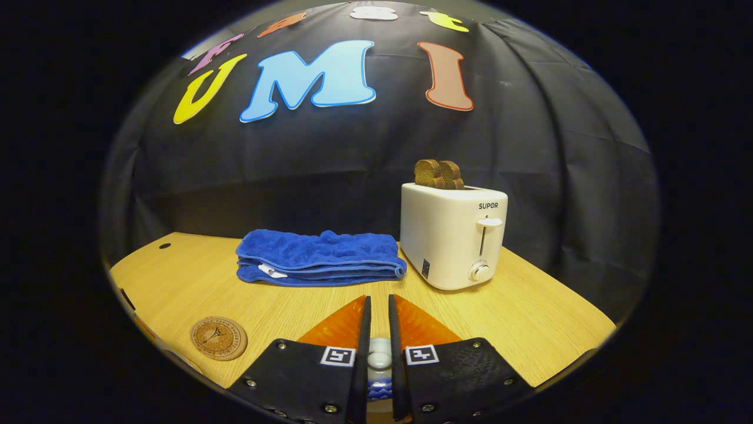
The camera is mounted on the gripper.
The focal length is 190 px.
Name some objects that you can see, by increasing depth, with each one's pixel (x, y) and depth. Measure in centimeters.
- white toaster: [453, 238], 23.2 cm
- toast slice: [450, 172], 30.6 cm
- blue towel: [329, 258], 31.0 cm
- toast slice: [427, 172], 32.0 cm

